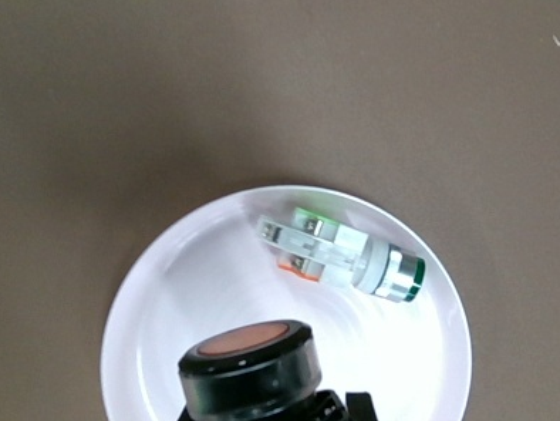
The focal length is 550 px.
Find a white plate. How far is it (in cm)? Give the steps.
Location: (206, 279)
Endpoints: (109, 317), (466, 322)
Size in pixels = sqrt((466 - 109)^2 + (322 - 317)^2) = 357 px
True size ≈ 17.8 cm
Depth = focal length * true size / size in pixels = 550 * 17.8 / 357 = 27.4 cm
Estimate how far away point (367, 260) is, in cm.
25.8
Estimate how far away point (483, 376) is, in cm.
30.0
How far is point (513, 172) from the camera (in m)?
0.292
